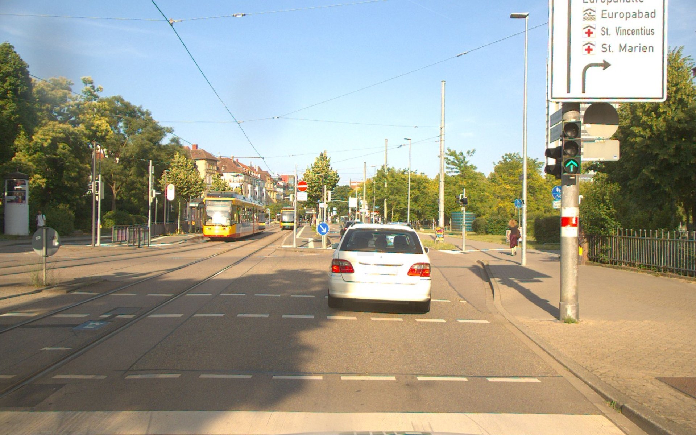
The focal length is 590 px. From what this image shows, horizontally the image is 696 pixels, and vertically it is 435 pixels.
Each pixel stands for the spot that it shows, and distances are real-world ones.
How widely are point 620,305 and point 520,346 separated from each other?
4426mm

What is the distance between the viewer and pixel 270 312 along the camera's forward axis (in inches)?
376

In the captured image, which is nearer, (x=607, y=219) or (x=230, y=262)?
(x=607, y=219)

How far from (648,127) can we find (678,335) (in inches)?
1312

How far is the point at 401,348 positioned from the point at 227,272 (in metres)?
10.6

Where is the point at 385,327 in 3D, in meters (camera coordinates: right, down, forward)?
(0.46, 1.58, 8.52)

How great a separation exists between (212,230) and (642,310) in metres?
33.7

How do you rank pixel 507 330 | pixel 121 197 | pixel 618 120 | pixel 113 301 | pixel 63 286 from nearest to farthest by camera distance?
pixel 507 330
pixel 113 301
pixel 63 286
pixel 618 120
pixel 121 197

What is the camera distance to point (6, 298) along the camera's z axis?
10.4 meters

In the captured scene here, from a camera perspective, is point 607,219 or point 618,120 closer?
point 607,219

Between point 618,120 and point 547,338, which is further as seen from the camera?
point 618,120

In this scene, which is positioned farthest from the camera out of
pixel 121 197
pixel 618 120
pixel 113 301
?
pixel 121 197

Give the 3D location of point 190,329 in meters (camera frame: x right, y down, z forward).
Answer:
(-2.24, 1.51, 8.02)

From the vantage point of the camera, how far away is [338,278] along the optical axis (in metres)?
9.09

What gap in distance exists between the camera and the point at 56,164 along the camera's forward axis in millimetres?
45979

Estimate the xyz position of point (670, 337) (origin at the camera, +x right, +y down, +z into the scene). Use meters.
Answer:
(4.30, 1.60, 7.96)

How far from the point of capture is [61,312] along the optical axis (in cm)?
937

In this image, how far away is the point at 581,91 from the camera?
9.20 metres

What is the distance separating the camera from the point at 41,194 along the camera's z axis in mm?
46089

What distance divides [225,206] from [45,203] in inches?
629

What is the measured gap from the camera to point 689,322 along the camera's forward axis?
9.00 m

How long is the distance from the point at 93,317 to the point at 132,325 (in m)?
0.99

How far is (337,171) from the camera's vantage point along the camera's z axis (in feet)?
154
